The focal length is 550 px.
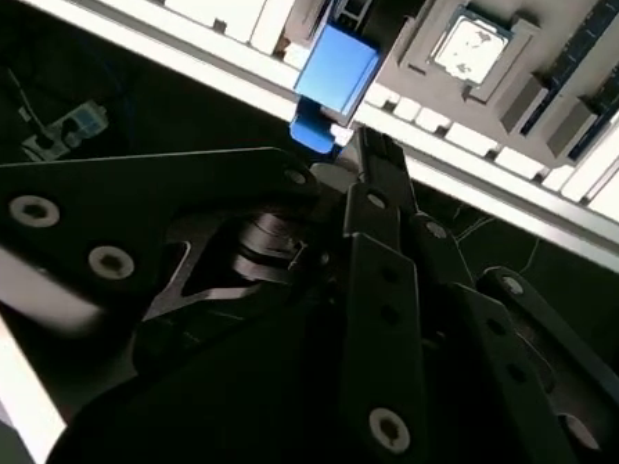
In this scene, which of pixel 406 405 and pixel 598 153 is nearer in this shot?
pixel 406 405

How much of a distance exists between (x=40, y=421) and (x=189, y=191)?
4.2cm

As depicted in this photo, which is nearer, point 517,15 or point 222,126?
point 517,15

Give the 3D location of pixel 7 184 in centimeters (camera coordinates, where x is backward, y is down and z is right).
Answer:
(-7.7, -0.7, -4.2)

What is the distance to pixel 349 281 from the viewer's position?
8.9 centimetres

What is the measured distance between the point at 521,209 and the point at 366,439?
0.37 m

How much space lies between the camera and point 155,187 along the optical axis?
0.09 metres

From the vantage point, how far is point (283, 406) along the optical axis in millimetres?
72

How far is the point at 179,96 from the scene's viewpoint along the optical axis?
49.04 inches

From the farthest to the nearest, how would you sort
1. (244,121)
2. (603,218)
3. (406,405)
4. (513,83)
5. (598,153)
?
(244,121), (603,218), (598,153), (513,83), (406,405)

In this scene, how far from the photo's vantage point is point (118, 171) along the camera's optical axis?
90 mm

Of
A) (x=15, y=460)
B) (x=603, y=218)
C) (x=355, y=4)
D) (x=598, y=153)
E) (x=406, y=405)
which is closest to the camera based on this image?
(x=406, y=405)

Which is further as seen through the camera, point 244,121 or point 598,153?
point 244,121

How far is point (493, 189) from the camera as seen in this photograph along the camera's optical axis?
39.2 cm

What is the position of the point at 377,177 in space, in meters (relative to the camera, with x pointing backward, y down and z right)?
(-0.139, -0.014, 0.017)

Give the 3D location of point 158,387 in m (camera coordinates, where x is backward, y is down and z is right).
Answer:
(-0.066, 0.018, -0.018)

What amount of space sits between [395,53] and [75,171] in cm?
27.8

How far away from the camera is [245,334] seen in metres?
0.08

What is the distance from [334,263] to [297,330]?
0.02 meters

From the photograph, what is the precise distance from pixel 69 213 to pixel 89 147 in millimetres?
1362

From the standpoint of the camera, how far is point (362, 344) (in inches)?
3.04

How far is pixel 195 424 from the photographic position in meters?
0.06

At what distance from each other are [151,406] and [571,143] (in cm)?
33.0
